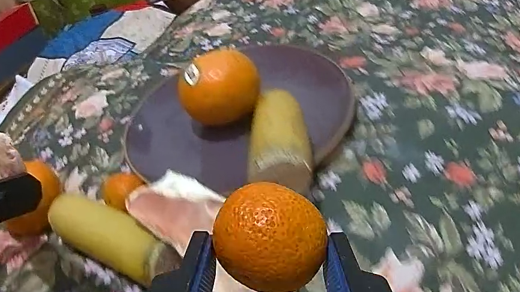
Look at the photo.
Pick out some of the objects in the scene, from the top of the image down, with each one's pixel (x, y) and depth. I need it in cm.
1. purple round plate: [160, 137], 30.9 cm
2. yellow-green cylindrical vegetable: [281, 152], 19.6 cm
3. yellow-green cylindrical vegetable: [105, 234], 20.7 cm

